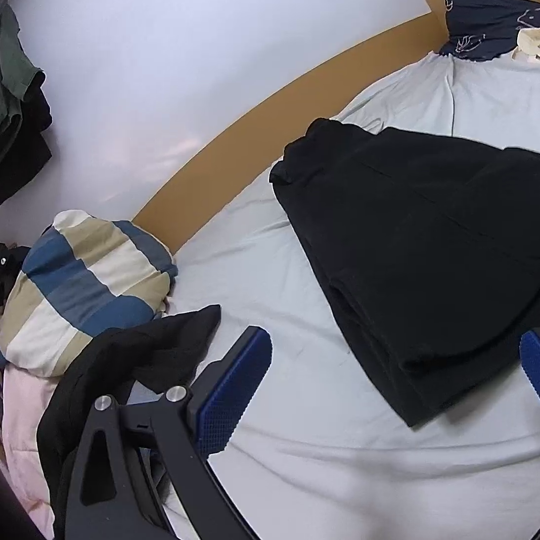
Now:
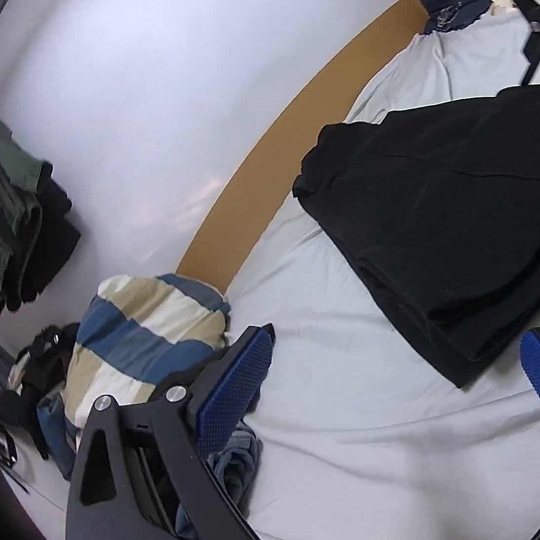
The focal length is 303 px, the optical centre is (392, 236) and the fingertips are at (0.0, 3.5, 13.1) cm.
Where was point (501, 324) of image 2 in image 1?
[463, 385]
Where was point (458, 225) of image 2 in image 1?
[439, 273]
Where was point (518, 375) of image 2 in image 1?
[467, 427]
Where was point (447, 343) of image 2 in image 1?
[410, 388]
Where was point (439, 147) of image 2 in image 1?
[432, 182]
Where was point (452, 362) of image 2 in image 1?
[409, 403]
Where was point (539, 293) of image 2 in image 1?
[502, 363]
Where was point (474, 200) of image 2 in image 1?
[461, 252]
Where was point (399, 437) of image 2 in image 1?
[344, 460]
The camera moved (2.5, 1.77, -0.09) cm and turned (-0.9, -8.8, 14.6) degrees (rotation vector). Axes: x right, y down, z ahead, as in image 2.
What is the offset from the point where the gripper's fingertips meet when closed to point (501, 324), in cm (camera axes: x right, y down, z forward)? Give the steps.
Match in image 1: (463, 385)
Lens distortion: too large to triangulate
Depth ≈ 14.6 cm
Right of the camera ≈ 5.7 cm
Down from the camera ≈ 4.6 cm
Offset = (right, down, depth) − fingertips = (5.7, 4.6, 14.6) − (0.0, 3.5, 13.1) = (5.7, 1.1, 1.5) cm
Would closing now pinch that exact spot? no
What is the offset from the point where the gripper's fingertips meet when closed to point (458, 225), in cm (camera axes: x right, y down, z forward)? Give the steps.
Match in image 1: (439, 273)
Lens distortion: small
With the camera's turn undone = (439, 273) rotated by (0.9, 8.8, -14.6) degrees = (495, 250)
Parallax in x = 495 − 458 = 37 px
Pixels from centre = 495 − 392 = 103 px
Depth = (focal length × move right − pixels from centre × move ahead) ÷ parallax = (303 × 2.5 − 103 × (-0.09)) ÷ 37 = (757.5 − (-9.27)) ÷ 37 = 766.77 ÷ 37 = 20.7 cm
Right of the camera = (x − centre x) × depth ÷ focal length = (458 − 392) × 20.7 ÷ 303 = 4.5 cm
Down from the camera = (y − centre y) × depth ÷ focal length = (225 − 236) × 20.7 ÷ 303 = -0.8 cm
Offset = (right, down, depth) − fingertips = (4.5, -0.8, 20.7) − (0.0, 3.5, 13.1) = (4.5, -4.3, 7.6) cm
Would closing now pinch that exact spot? no
